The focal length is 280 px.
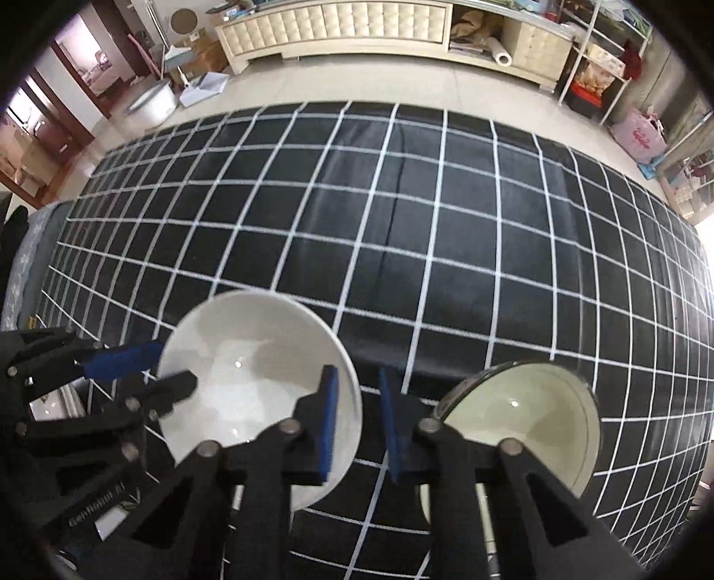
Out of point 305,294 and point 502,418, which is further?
point 305,294

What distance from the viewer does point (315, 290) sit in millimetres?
182

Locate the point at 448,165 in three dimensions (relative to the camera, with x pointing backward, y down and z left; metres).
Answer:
(-0.201, -0.116, -0.076)

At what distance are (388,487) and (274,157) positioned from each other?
28.0cm

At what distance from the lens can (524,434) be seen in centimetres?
13.5

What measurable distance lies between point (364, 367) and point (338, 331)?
1.13 inches

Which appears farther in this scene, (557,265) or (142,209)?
(142,209)

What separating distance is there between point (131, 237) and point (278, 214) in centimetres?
18.8

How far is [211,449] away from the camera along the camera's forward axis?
0.06 meters

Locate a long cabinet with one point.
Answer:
[338,31]

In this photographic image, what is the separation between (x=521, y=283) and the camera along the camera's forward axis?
171mm

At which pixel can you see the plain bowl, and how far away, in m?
(250, 370), 0.148 m

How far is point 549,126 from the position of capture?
75.8 centimetres

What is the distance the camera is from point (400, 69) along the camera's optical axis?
88.4cm

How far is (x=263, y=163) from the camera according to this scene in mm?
219

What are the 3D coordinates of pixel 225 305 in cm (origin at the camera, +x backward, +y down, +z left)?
(-12.6, 0.1, 6.7)

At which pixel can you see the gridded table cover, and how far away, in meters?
(401, 232), 0.188 meters

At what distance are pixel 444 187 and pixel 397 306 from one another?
0.10 meters

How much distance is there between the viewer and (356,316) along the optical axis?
17.5cm

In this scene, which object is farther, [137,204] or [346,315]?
[137,204]
